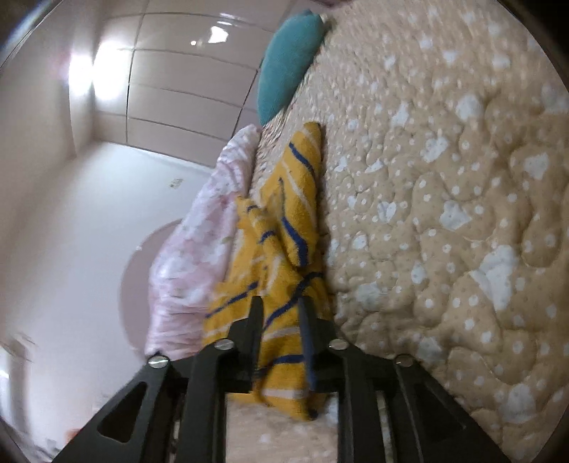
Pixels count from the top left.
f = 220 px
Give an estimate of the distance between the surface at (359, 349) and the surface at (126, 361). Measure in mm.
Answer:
1742 mm
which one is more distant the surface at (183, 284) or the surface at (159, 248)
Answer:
the surface at (159, 248)
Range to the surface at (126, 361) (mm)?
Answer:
1118 mm
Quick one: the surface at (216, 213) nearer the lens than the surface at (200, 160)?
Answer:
yes
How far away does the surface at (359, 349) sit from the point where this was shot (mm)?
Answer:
70 mm
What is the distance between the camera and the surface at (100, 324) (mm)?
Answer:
1147 mm
